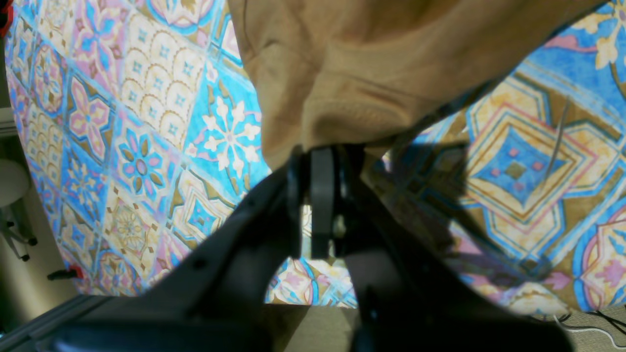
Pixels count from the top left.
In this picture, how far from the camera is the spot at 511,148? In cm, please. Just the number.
14.4
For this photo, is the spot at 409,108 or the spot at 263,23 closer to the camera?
spot at 409,108
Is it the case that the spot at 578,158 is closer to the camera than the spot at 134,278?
Yep
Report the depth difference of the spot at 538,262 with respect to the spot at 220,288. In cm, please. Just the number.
9.4
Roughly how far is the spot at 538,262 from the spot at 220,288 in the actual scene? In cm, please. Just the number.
17.7
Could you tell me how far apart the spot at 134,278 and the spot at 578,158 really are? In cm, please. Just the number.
43.5
